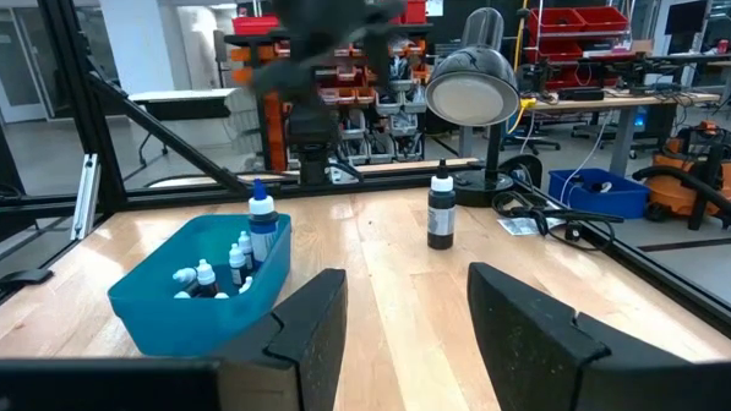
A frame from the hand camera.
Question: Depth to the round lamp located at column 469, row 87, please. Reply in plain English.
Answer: The depth is 527 mm.

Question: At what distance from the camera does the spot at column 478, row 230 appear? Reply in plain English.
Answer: The spot at column 478, row 230 sits about 584 mm away.

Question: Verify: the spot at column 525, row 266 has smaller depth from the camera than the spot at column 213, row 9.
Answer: yep

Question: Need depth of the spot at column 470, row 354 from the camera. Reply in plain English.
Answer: Close to 349 mm.

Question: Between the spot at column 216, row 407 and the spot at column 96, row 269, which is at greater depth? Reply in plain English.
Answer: The more distant is the spot at column 96, row 269.

